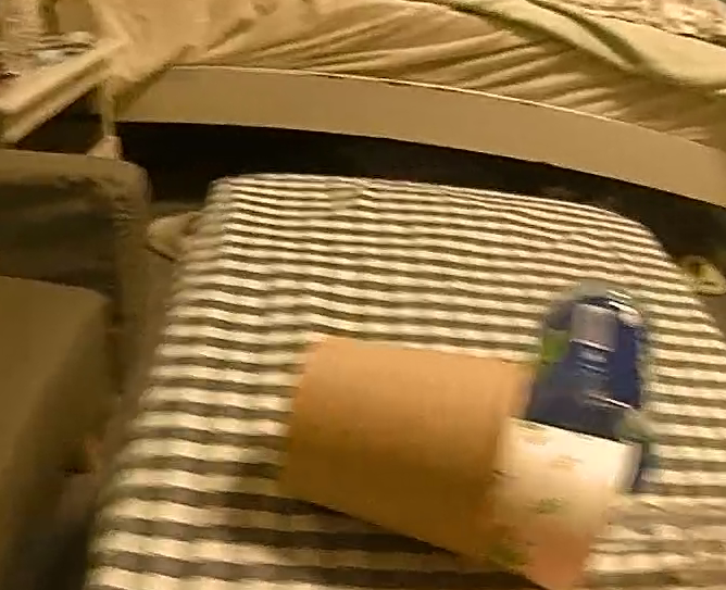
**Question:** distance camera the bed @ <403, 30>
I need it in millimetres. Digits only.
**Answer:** 1373

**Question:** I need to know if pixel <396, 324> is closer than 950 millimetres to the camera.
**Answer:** yes

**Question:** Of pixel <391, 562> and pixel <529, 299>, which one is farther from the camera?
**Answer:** pixel <529, 299>

